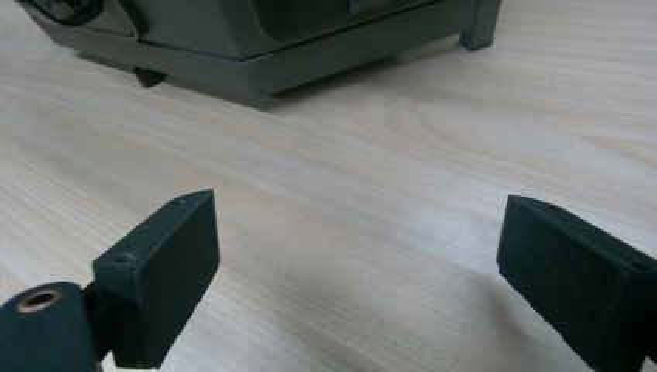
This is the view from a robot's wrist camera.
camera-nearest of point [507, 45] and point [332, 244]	point [332, 244]
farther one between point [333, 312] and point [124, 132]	point [124, 132]
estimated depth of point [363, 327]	10.1 cm
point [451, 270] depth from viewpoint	10.5 cm
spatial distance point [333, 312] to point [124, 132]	16.0 cm
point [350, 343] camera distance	9.8 cm
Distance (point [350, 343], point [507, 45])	16.0 cm
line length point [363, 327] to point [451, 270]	3.3 cm
